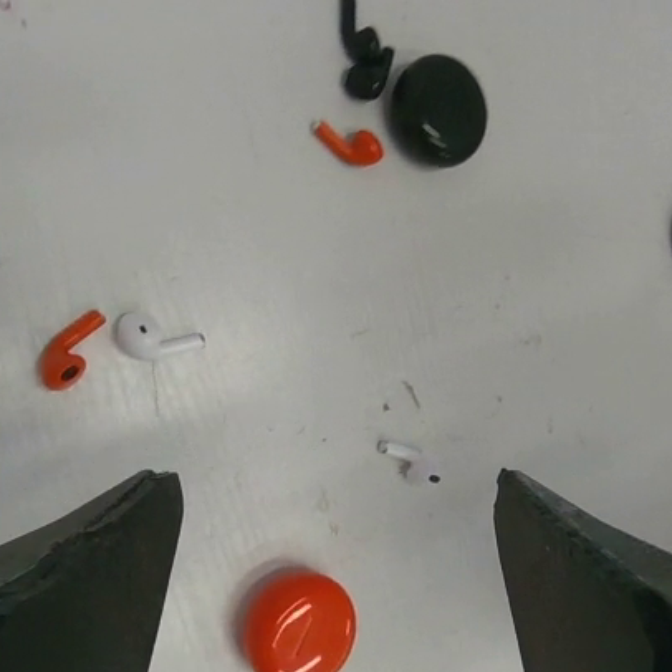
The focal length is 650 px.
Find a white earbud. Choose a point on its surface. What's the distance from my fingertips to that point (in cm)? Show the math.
Where the fingertips would meet: pixel (333, 482), depth ~ 14.9 cm
White earbud: pixel (139, 335), depth ~ 23.9 cm
Ahead = object depth - fingertip depth = 23.9 - 14.9 = 9.0 cm
Right of the fingertips ~ -7.1 cm
Down from the fingertips ~ -4.3 cm
Straight-line distance = sqrt(ahead**2 + right**2 + down**2) = sqrt(9.0**2 + (-7.1)**2 + (-4.3)**2) = 12.2 cm
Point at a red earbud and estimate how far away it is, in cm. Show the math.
Position in the image: (360, 149)
Opposite edges: (319, 139), (383, 152)
Size in pixels = sqrt((383 - 319)**2 + (152 - 139)**2) = 65 px
True size ~ 2.8 cm
Depth = focal length * true size / size in pixels = 650 * 2.8 / 65 = 28.0 cm
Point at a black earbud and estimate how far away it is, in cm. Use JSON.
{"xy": [368, 78], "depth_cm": 27.9}
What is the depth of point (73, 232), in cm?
22.9
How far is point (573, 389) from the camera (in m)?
0.37
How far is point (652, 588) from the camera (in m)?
0.08
